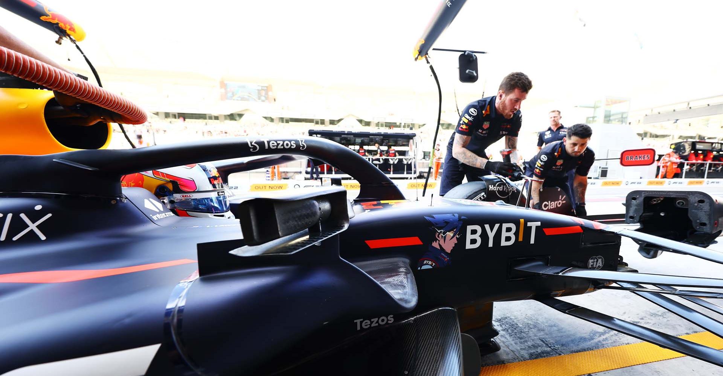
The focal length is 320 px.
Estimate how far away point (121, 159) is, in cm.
56.5
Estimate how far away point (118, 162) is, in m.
0.57
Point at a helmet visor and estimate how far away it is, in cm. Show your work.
Location: (200, 203)
Endpoints: (168, 202), (228, 203)
Apparent span = sqrt((228 - 168)**2 + (203 - 202)**2) = 60 px
True span ~ 17.6 cm
Depth = focal length * true span / apparent span = 320 * 17.6 / 60 = 93.9 cm
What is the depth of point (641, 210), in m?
0.98
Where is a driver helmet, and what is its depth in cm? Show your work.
Location: (186, 189)
Endpoints: (124, 176), (228, 199)
Apparent span = sqrt((228 - 124)**2 + (199 - 176)**2) = 107 px
True span ~ 30.7 cm
Depth = focal length * true span / apparent span = 320 * 30.7 / 107 = 91.8 cm
